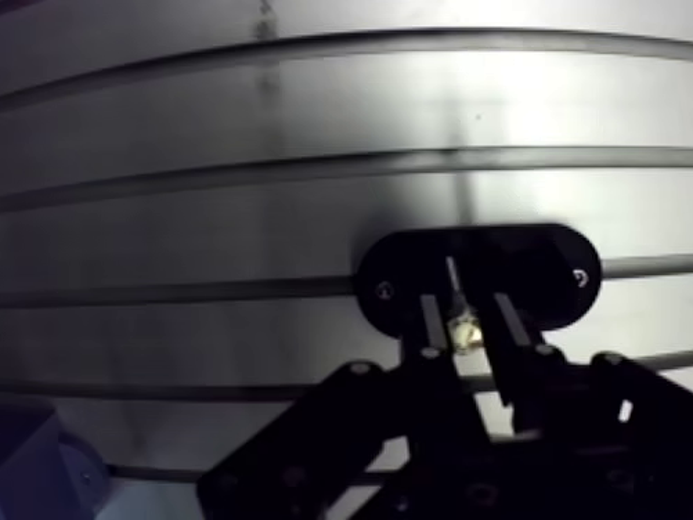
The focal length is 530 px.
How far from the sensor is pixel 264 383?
23.5 centimetres

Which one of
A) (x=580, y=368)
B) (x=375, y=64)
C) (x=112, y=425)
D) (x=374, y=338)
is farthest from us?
(x=112, y=425)

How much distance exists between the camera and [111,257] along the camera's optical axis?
22.6 cm

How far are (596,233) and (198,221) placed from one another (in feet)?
0.560

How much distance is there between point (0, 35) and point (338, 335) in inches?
8.75

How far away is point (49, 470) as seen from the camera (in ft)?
0.754

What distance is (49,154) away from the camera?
0.217m

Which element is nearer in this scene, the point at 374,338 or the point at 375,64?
the point at 375,64

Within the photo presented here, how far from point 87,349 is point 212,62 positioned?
148mm

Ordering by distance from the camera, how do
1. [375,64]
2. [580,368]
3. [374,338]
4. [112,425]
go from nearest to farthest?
[580,368] < [375,64] < [374,338] < [112,425]

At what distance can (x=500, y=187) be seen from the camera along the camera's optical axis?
0.209 metres

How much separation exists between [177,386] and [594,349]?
0.199 m

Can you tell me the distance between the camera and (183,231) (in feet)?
0.727

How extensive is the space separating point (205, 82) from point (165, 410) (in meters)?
0.155

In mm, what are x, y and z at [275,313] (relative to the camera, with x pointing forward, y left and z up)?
(228, 30, -23)

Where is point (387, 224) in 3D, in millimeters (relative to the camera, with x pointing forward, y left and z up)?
(216, -17, 14)

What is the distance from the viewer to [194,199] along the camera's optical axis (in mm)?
218

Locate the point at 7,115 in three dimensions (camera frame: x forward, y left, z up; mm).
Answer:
(213, 166, 70)

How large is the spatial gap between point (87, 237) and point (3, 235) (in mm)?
54

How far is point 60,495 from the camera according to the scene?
0.233 meters

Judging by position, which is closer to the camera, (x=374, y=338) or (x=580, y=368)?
(x=580, y=368)

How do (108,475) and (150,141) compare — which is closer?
(150,141)

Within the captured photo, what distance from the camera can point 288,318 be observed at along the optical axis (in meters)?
0.228
